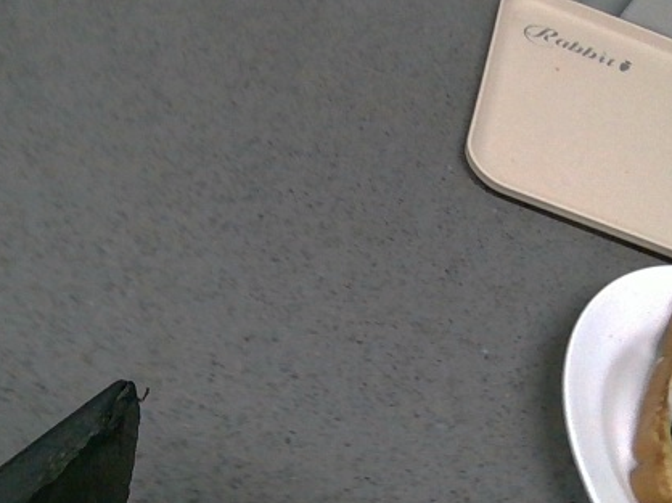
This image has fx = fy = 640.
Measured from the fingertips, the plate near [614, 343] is 29.5 cm away.
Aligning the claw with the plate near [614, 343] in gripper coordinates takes 14.6 cm right and 13.6 cm down.
